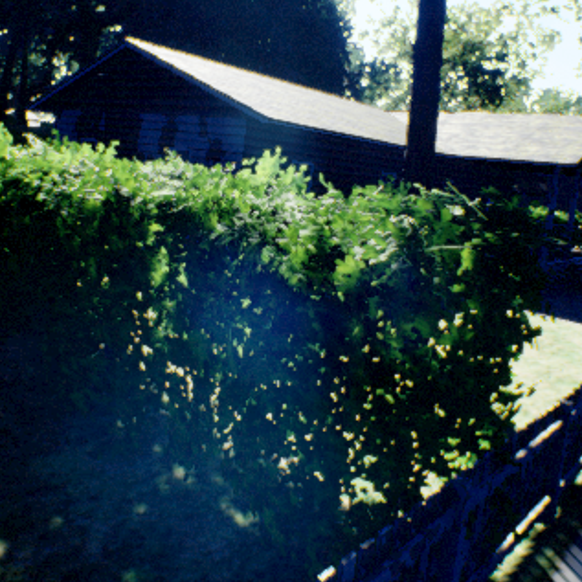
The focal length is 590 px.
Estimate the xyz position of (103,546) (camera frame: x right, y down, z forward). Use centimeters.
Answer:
(-159, 210, 521)

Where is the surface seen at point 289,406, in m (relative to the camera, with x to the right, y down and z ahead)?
(-0.03, 0.88, 4.81)

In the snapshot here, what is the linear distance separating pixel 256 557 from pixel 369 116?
20.7m

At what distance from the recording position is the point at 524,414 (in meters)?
9.53

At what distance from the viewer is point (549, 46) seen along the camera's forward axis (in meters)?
33.3

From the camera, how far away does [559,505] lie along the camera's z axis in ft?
22.9

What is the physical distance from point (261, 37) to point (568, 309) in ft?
141

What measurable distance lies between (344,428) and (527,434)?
6.87 feet

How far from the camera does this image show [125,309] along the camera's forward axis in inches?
252

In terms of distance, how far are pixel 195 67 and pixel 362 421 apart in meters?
15.4

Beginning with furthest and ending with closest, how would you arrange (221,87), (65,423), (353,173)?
(353,173) > (221,87) > (65,423)

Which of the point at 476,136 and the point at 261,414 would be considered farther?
the point at 476,136

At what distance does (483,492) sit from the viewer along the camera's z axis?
15.7 feet

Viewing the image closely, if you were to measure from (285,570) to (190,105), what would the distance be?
546 inches

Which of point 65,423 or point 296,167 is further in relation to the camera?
point 296,167

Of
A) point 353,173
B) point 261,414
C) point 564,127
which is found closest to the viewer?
point 261,414

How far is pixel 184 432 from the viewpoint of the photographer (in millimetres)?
5561

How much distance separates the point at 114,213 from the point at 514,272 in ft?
13.4

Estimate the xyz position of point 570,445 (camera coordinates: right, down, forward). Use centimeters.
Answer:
(309, 166, 704)

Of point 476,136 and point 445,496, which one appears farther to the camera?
point 476,136

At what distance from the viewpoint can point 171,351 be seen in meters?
5.68

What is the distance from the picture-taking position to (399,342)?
4.28 metres

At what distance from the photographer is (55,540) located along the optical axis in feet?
17.0
